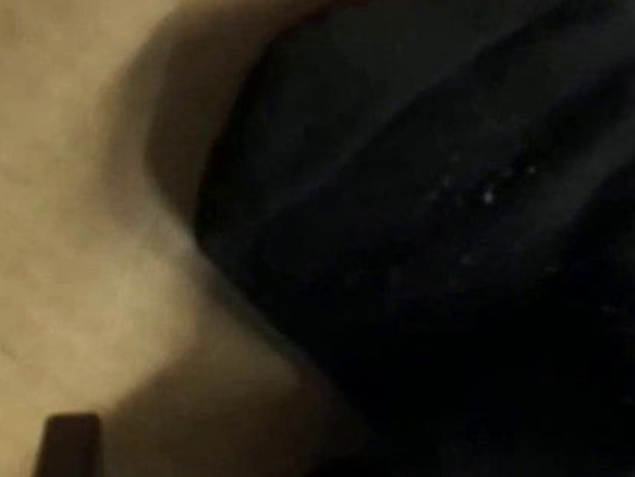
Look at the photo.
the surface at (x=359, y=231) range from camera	170 mm.
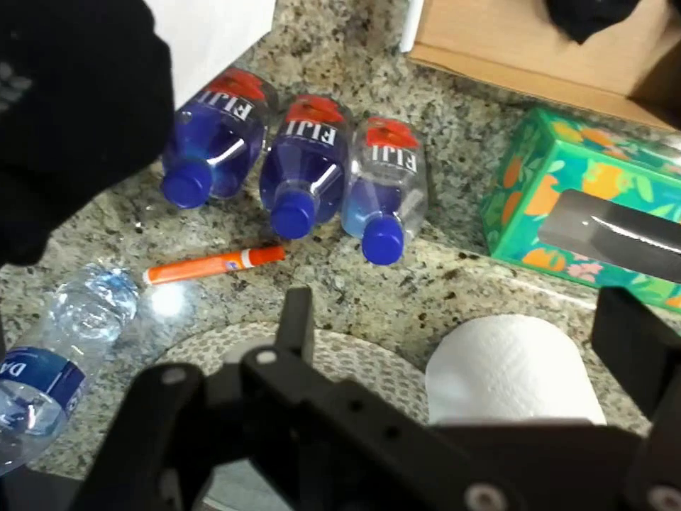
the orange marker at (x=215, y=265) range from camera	454 mm.
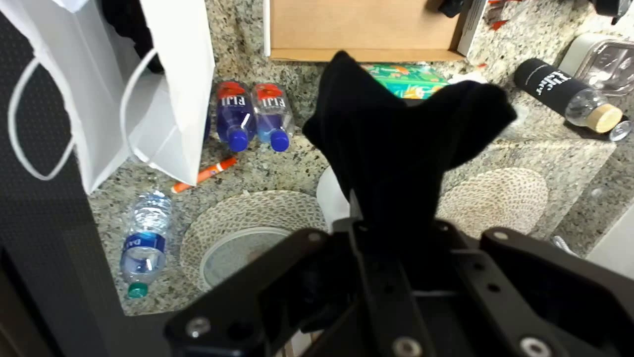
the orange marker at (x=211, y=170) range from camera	654 mm.
